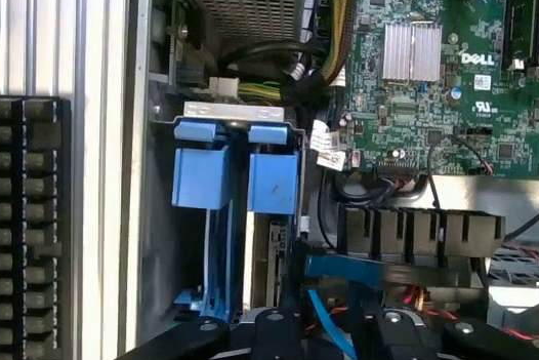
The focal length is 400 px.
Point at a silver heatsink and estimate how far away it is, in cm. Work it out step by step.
Position in the image: (413, 45)
Endpoints: (384, 51), (441, 53)
Apparent span = sqrt((441 - 384)**2 + (53 - 51)**2) = 57 px
True span ~ 4.4 cm
Depth = focal length * true span / apparent span = 400 * 4.4 / 57 = 30.9 cm
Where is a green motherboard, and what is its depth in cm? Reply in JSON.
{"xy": [538, 127], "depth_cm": 32.2}
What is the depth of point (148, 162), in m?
0.176
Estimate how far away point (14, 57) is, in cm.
33.5
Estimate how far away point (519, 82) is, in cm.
31.8
